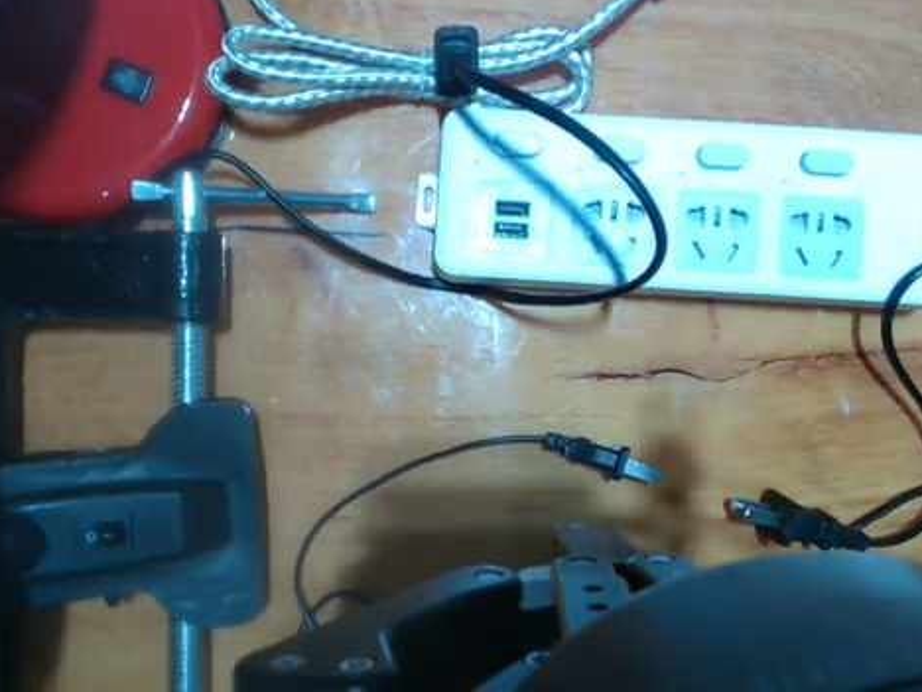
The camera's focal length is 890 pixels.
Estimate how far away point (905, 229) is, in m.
0.365
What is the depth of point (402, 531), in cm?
39.5
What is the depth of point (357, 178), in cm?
39.7
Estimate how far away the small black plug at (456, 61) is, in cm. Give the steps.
True size ≈ 2.9 cm
Edges: (456, 26), (456, 99)
Apparent size = 99 − 26 = 73 px
Depth = focal length × true size ÷ apparent size = 890 × 2.9 ÷ 73 = 35.4 cm
